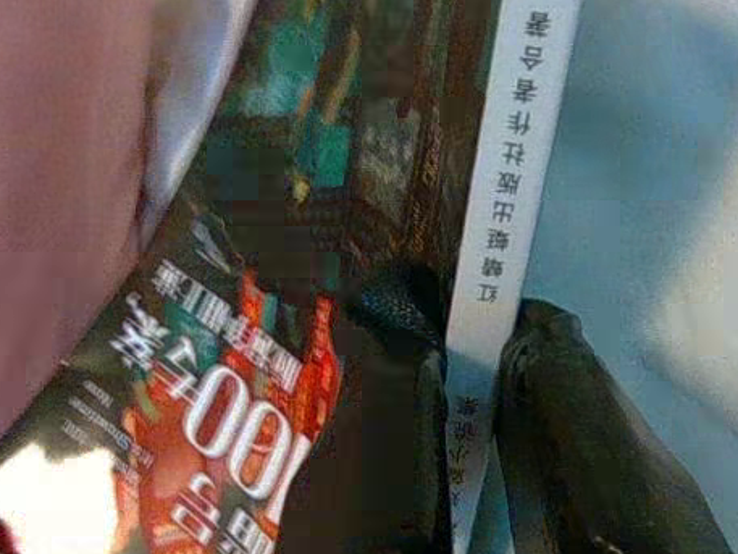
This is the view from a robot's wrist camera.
**What's the depth to point column 184, row 480?
(A) 0.097 meters (B) 0.164 meters**
B

**Okay, point column 649, row 488 versus point column 223, row 267: which one's closer to the camera?
(A) point column 649, row 488 (B) point column 223, row 267**
A

**In this picture, how far from the camera is point column 234, row 296?
(A) 0.266 meters (B) 0.168 meters**
B

**Tell me how far into the scene point column 360, row 352 sits, measured from the camera.
(A) 0.080 meters (B) 0.039 meters**
A

**How far into the scene is point column 549, row 142, counting from the camera?
(A) 0.332 meters (B) 0.159 meters (C) 0.696 meters (D) 0.076 meters**
D

